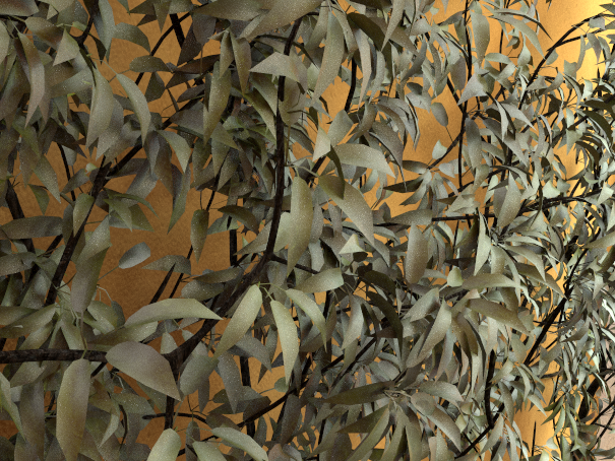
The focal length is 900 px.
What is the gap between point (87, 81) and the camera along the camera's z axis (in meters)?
0.89

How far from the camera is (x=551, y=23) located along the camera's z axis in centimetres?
226

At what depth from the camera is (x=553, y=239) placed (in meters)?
1.38

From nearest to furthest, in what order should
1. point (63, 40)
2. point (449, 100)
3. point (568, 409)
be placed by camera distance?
point (63, 40) → point (449, 100) → point (568, 409)

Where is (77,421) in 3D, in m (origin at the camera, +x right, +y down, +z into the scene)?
(-0.17, 0.14, 0.67)

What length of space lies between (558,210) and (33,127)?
33.3 inches

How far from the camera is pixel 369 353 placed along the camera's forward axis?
119 cm

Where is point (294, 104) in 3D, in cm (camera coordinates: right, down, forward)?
(-1, -12, 82)

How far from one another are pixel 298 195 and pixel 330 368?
0.50 meters

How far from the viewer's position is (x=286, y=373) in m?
0.81

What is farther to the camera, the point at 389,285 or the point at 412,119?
the point at 412,119

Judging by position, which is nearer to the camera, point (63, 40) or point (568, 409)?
point (63, 40)

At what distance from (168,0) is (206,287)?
0.33 m

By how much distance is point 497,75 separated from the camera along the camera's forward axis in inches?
65.1

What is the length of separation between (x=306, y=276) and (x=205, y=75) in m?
0.32

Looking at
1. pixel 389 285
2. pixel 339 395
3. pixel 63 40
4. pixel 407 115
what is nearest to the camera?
pixel 63 40

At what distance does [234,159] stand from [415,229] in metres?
0.24

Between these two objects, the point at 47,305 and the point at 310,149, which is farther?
the point at 310,149

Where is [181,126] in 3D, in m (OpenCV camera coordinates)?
(-0.14, -0.12, 1.00)

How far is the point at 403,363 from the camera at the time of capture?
1.21 meters

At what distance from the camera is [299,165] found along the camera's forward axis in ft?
4.16

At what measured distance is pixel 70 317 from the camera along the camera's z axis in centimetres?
102

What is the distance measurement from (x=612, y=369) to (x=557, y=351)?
3.01 ft
